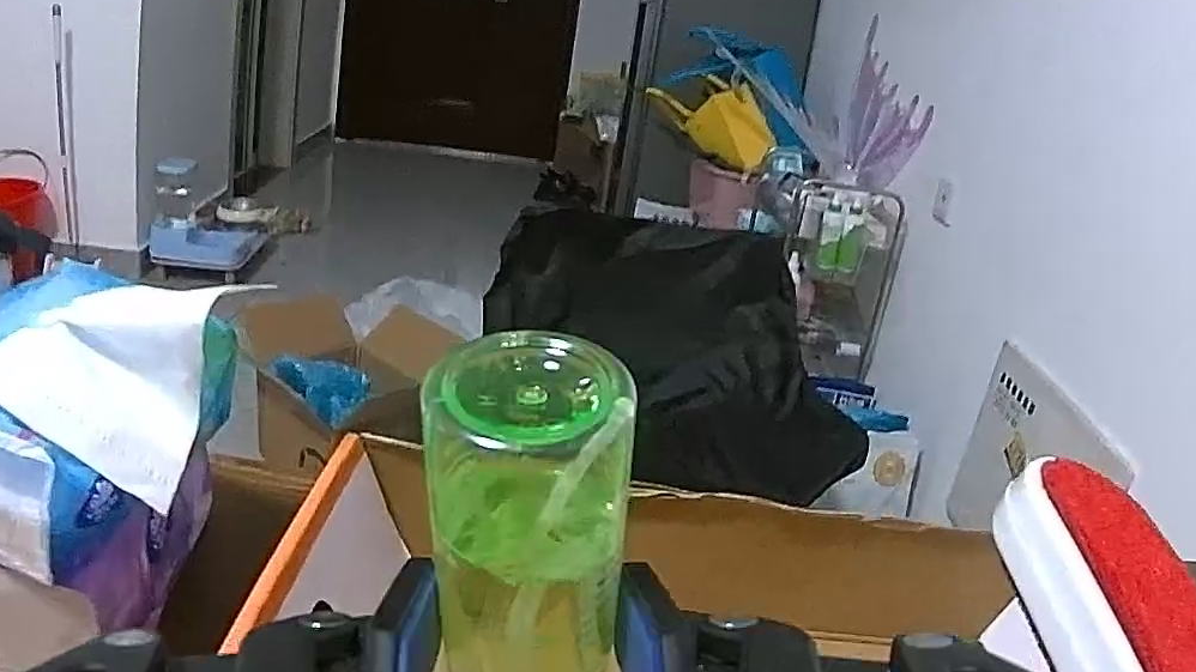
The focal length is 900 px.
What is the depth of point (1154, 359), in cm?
94.0
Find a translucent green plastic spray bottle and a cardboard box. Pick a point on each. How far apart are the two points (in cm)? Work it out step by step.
Translucent green plastic spray bottle: at (499, 440), depth ≈ 11.7 cm
Cardboard box: at (399, 353), depth ≈ 181.7 cm
Offset in the image plane ≈ 26.6 cm
Depth offset = 181.7 - 11.7 = 170.0 cm
Total distance = √(offset in the image plane² + depth offset²) = √(26.6² + 170.0²) = 172.1 cm
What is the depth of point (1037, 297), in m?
1.256
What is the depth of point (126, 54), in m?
2.295
